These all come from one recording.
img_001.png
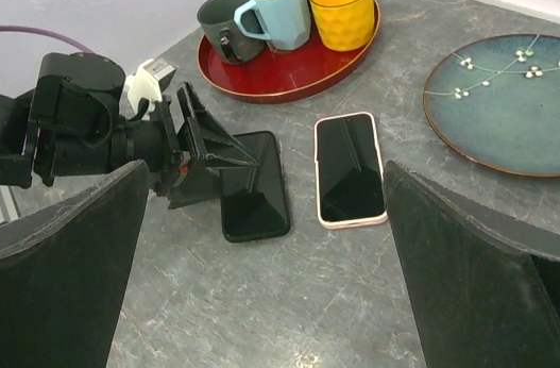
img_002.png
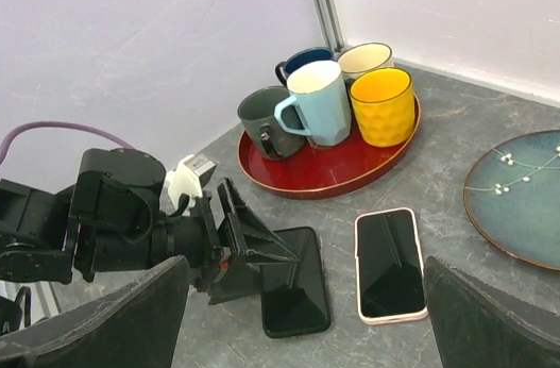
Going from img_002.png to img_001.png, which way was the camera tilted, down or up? down
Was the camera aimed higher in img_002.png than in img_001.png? yes
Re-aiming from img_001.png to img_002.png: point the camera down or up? up
